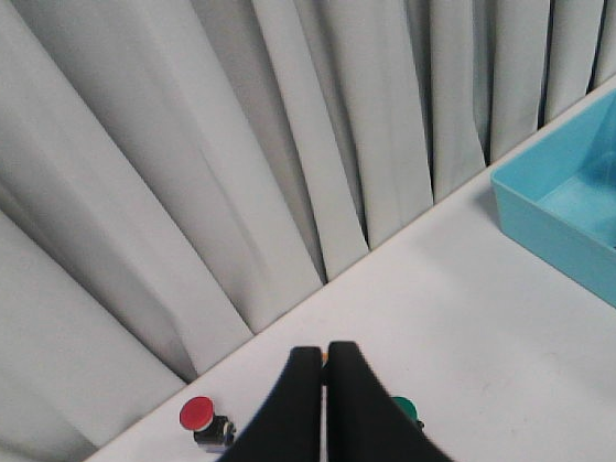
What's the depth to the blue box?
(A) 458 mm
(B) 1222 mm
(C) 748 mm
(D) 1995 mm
C
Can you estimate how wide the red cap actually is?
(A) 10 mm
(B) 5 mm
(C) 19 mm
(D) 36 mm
D
